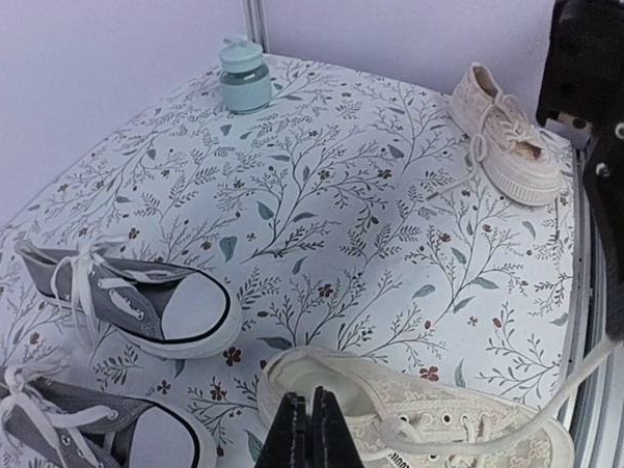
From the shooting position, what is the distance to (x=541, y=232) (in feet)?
1.18

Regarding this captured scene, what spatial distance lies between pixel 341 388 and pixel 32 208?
51.3cm

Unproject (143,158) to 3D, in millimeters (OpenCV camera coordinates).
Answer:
(-249, -112, 477)

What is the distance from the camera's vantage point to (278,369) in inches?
7.90

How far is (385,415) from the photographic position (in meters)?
0.19

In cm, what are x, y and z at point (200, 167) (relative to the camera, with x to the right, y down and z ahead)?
(-14.9, -8.9, 45.3)

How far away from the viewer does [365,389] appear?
0.20m

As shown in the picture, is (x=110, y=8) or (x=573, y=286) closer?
(x=573, y=286)

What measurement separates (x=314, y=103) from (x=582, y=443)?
570 millimetres

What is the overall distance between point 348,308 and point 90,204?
1.205 feet

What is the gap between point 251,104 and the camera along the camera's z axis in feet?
1.70

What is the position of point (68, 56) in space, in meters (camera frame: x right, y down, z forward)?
(-0.367, -0.265, 0.398)

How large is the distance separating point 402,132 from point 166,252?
14.05 inches

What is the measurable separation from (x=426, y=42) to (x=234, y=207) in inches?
18.16

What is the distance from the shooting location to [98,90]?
0.47 meters

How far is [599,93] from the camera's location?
0.09 meters

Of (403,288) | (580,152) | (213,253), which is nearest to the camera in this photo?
(403,288)

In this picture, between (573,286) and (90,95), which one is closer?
(573,286)

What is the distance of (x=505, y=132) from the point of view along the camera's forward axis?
1.314 feet

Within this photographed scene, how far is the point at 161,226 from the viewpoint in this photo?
0.39 m

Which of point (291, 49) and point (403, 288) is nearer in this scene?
point (403, 288)

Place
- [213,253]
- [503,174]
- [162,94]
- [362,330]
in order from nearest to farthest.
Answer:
[362,330]
[213,253]
[503,174]
[162,94]

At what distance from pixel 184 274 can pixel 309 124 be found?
12.15 inches
